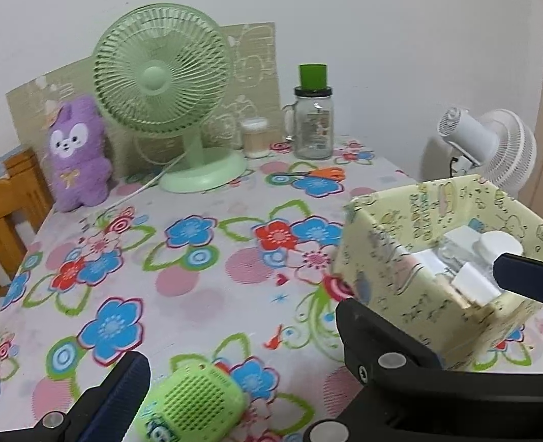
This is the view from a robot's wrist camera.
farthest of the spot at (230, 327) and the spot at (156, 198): the spot at (156, 198)
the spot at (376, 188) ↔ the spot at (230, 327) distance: 33.9 cm
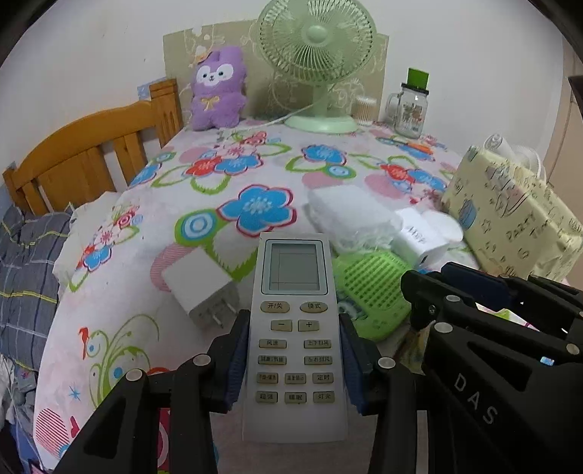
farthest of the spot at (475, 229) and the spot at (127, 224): the spot at (127, 224)
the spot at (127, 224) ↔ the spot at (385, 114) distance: 69.1 cm
